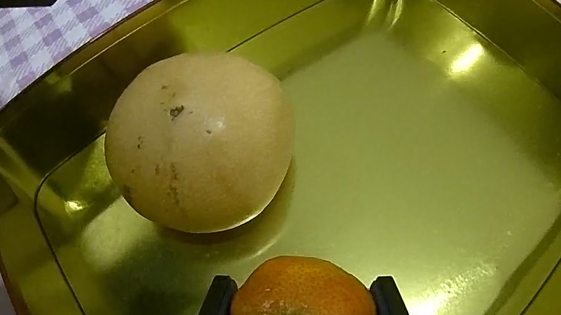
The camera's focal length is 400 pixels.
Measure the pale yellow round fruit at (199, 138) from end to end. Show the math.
Real size ≈ 5.9 cm
Endpoints: (199, 53), (199, 232)
Apparent size = 232 - 53 = 179 px
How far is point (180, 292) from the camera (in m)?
0.14
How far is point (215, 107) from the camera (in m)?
0.11
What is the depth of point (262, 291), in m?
0.10
